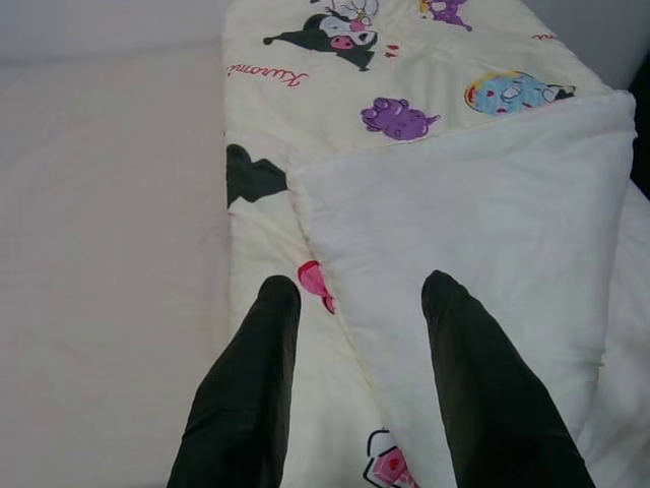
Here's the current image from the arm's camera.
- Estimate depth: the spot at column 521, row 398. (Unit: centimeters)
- About 6.6 centimeters from the camera.
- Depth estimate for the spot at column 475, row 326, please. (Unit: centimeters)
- Estimated at 8.1 centimeters.
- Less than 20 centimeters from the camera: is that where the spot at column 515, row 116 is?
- nope
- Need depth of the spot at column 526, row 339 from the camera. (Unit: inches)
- 15.4 inches from the camera.
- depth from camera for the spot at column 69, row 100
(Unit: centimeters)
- The depth is 81.3 centimeters.
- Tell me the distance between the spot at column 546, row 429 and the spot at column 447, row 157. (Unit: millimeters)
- 476 millimeters or so.
